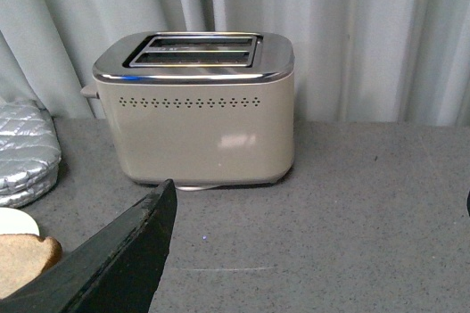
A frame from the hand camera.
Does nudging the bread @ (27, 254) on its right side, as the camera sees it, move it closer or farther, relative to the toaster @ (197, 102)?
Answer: farther
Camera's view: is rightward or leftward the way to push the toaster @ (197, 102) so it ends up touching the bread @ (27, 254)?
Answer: leftward
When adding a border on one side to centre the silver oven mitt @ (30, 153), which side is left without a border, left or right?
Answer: right
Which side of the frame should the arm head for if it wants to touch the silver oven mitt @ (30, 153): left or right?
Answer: left
